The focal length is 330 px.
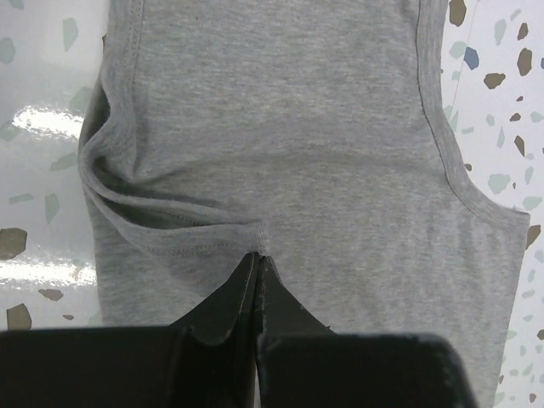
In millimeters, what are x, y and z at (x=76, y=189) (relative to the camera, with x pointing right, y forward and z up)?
(-104, 171, 9)

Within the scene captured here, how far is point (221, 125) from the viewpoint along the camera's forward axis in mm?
186

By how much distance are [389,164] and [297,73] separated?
0.279 ft

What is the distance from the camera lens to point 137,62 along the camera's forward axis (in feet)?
0.555

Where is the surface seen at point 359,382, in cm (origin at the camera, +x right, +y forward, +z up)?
(0.8, 3.0, -1.6)

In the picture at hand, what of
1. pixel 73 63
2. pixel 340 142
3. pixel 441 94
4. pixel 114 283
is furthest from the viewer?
pixel 441 94

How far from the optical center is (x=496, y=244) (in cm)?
26.3

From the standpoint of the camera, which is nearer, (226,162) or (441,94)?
(226,162)

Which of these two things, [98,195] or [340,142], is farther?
[340,142]

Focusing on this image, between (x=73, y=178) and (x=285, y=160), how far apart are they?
0.377ft

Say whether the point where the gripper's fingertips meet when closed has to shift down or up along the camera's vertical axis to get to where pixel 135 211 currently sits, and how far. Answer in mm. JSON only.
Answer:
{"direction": "up", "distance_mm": 22}

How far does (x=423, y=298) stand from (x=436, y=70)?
0.164 meters

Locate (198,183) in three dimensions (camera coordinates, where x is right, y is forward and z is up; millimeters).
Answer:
(-45, 189, 13)

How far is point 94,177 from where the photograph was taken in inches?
6.52

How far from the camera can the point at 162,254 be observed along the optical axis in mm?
184

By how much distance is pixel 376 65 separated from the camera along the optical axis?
0.206 metres

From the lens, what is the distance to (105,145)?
6.50 inches

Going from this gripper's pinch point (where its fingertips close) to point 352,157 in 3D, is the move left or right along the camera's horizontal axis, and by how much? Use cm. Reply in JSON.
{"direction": "right", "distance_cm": 5.6}

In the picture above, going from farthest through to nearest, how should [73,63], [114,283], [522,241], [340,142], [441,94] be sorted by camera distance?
[522,241]
[441,94]
[340,142]
[114,283]
[73,63]

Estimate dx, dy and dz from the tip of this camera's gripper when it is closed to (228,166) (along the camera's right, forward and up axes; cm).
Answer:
(-2.0, 4.3, 4.8)

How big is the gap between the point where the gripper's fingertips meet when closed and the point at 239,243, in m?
0.049

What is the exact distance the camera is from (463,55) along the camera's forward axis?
0.225 metres

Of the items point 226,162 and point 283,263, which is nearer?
point 226,162

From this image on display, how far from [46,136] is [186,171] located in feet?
0.229

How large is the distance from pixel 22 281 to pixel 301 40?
20.1 cm

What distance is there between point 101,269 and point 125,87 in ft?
0.319

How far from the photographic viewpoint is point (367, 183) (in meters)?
0.220
